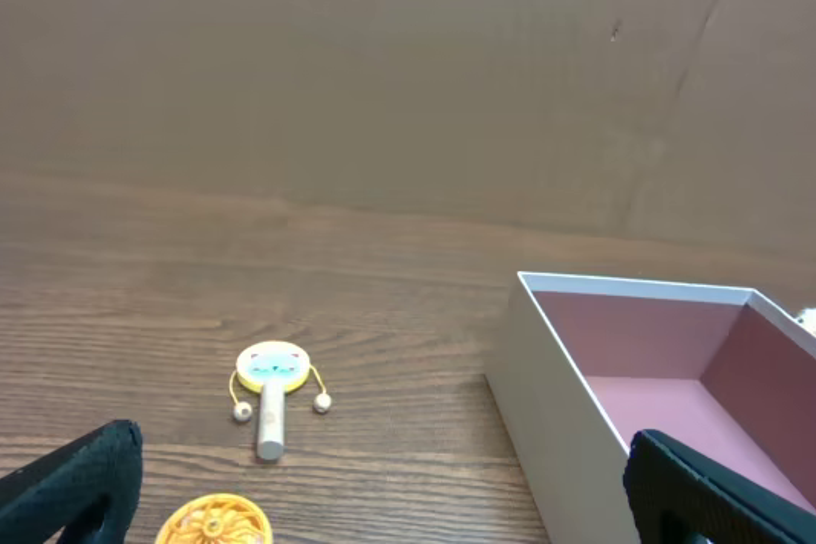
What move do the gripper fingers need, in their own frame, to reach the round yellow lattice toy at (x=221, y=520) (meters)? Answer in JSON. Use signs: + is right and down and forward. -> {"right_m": -0.076, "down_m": 0.131, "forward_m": 0.082}
